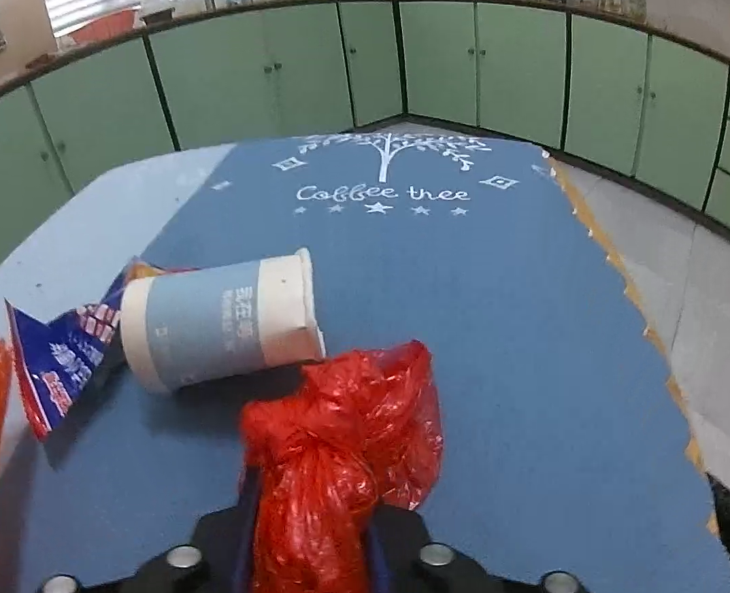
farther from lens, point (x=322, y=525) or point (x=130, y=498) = point (x=130, y=498)
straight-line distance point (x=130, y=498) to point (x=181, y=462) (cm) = 2.6
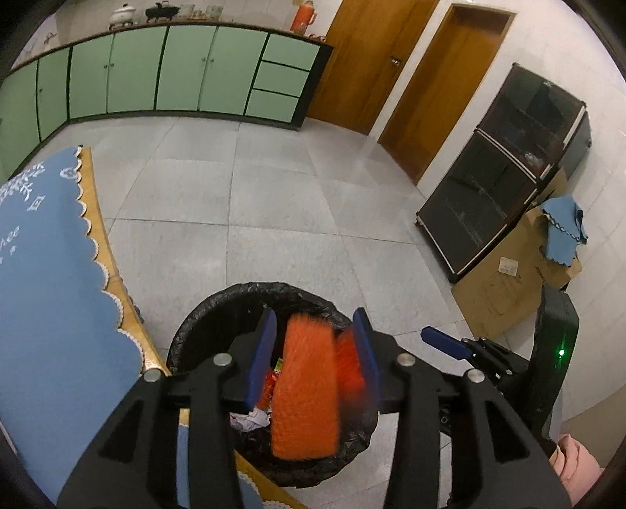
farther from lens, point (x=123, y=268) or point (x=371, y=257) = point (x=371, y=257)
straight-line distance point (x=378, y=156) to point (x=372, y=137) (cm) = 57.2
